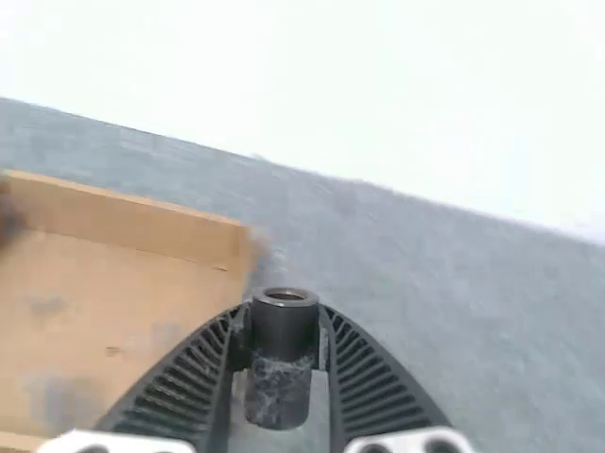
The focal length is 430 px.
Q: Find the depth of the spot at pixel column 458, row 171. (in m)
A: 0.416
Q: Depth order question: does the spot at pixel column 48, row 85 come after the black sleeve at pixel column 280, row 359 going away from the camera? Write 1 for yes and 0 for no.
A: 1
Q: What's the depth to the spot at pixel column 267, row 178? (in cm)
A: 38.4
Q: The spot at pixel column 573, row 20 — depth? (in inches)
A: 12.9
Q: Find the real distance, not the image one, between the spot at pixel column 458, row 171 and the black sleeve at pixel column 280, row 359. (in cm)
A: 35.2
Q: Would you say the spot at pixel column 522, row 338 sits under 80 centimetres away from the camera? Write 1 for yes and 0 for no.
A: 1
